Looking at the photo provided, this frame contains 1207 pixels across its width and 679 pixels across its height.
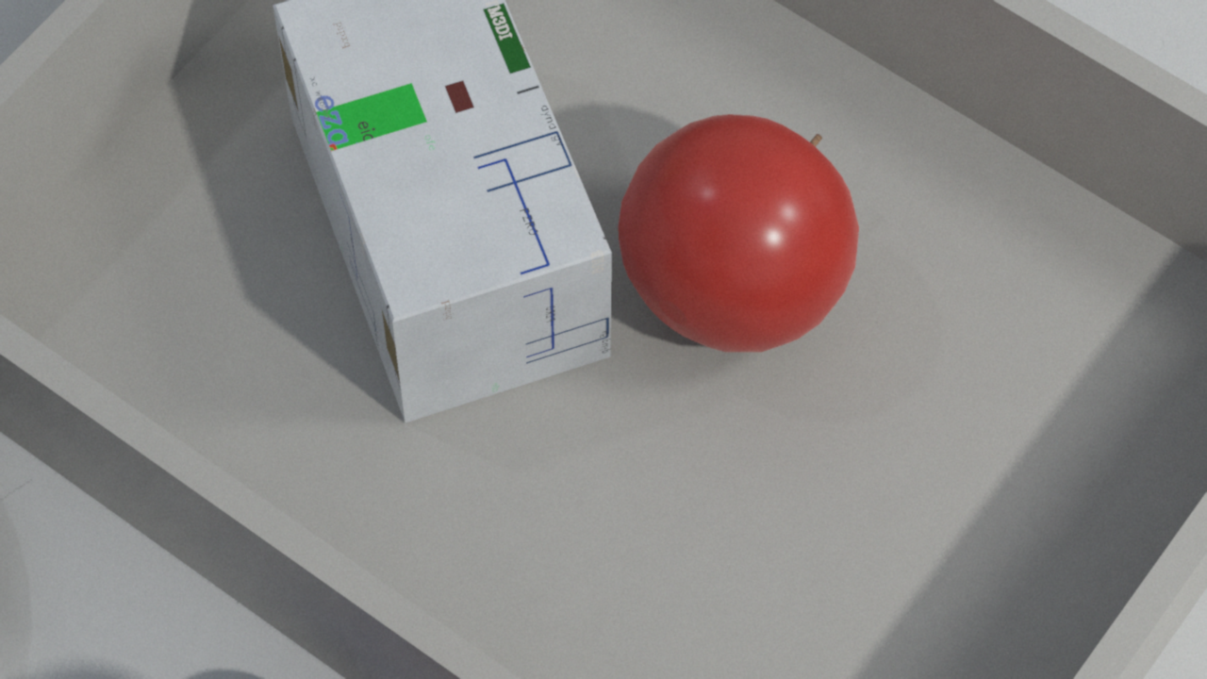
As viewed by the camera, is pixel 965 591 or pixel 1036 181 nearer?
pixel 965 591

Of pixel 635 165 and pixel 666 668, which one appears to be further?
pixel 635 165

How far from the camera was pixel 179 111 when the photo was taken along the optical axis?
1042 mm

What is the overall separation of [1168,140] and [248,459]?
31.7 centimetres

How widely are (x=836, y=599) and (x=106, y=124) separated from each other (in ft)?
0.98

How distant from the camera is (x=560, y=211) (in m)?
0.94

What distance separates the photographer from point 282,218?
102.2cm

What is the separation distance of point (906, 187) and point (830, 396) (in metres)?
0.09

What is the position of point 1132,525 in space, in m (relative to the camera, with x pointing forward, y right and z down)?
(0.969, 0.170, 0.060)

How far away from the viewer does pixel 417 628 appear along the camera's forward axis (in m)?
0.87

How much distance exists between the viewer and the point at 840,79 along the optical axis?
1.05 metres

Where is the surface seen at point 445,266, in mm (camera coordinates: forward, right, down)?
(932, -49, -23)

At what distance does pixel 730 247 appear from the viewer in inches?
36.87

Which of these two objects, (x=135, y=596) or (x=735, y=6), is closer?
(x=135, y=596)

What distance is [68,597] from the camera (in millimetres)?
960

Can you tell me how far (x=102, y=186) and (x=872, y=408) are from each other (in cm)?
27.4

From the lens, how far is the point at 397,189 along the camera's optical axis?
0.94m
